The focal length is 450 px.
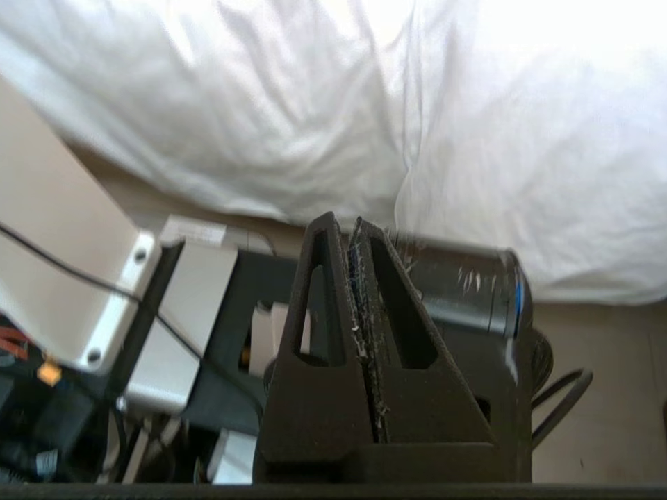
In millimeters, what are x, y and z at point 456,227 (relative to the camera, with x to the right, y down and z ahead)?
(146, -27, 547)

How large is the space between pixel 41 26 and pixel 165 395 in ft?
1.776

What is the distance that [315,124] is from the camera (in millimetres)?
587

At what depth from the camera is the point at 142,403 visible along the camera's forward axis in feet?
1.139

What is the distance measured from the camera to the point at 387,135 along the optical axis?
22.32 inches

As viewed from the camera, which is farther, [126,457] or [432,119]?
[432,119]

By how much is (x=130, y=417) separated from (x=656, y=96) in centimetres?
57.3

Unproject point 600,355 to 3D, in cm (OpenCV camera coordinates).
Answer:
(50.3, 20.1, 86.9)

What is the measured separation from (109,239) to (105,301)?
2.15 inches

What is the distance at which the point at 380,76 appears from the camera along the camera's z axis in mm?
520

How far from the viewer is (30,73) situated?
62.7 cm

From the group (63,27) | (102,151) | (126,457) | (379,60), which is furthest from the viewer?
(102,151)

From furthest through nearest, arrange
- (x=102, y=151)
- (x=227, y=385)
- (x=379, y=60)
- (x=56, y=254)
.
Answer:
(x=102, y=151) > (x=379, y=60) > (x=227, y=385) > (x=56, y=254)

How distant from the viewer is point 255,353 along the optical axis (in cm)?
36.5

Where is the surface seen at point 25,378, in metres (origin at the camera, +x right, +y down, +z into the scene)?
(-0.242, 0.101, 0.338)

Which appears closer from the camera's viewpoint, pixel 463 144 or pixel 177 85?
pixel 463 144

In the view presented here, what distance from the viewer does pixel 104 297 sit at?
37.6cm

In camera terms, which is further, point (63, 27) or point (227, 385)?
point (63, 27)

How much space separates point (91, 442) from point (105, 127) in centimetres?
49.9

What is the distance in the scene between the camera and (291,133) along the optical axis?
60.3 centimetres

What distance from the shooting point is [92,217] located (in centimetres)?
34.6

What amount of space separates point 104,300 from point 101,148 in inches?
17.33

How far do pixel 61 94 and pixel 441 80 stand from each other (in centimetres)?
54.7
